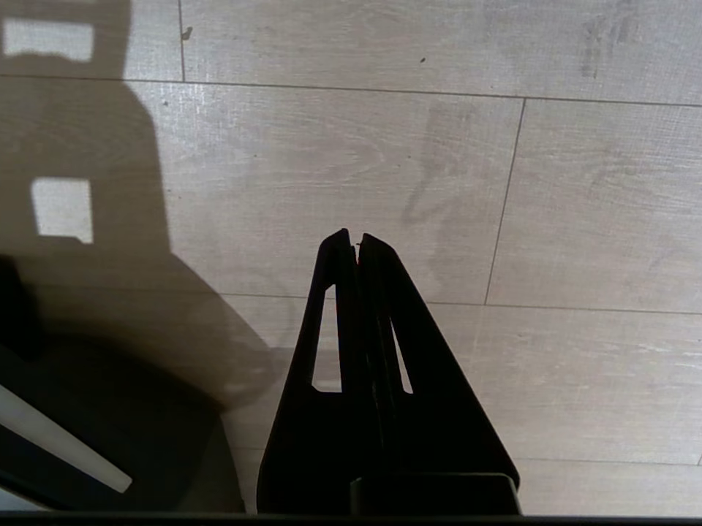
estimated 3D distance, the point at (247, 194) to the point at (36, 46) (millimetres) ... 208
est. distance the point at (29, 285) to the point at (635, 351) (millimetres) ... 621
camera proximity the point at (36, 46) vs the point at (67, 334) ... point at (36, 46)
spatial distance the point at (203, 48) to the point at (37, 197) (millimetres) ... 208
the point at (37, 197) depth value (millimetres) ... 414
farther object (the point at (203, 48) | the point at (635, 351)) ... point at (635, 351)
